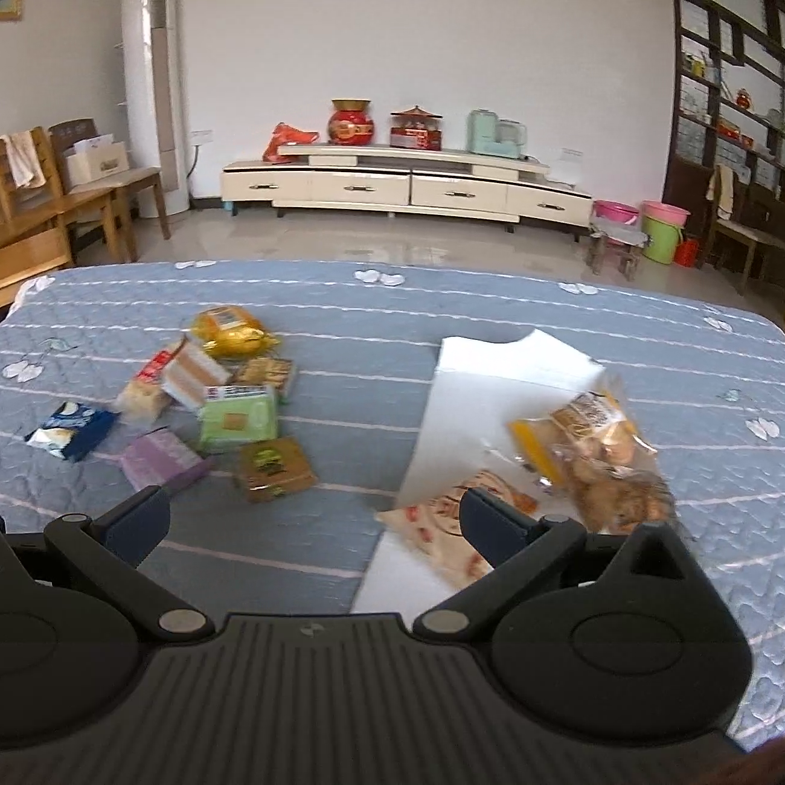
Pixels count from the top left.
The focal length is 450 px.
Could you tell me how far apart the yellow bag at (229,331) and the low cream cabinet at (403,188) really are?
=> About 241.0cm.
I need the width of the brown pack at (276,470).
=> 4.7cm or so.
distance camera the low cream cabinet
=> Close to 244.4cm.
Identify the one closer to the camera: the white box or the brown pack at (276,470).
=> I'd say the brown pack.
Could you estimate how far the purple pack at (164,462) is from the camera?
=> Estimated at 27.9cm.
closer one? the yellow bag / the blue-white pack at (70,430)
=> Going with the blue-white pack.
